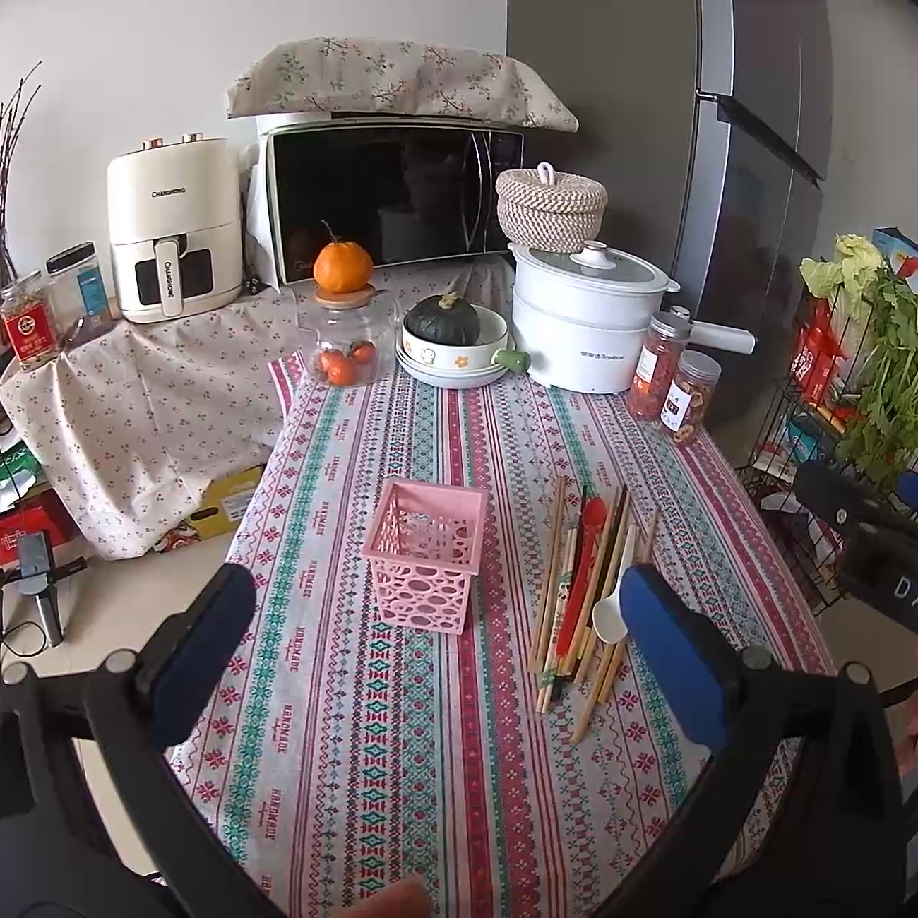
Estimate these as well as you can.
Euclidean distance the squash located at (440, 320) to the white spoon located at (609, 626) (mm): 427
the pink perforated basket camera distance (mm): 286
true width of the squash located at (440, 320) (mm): 101
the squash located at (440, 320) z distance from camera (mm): 568
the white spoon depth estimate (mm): 316
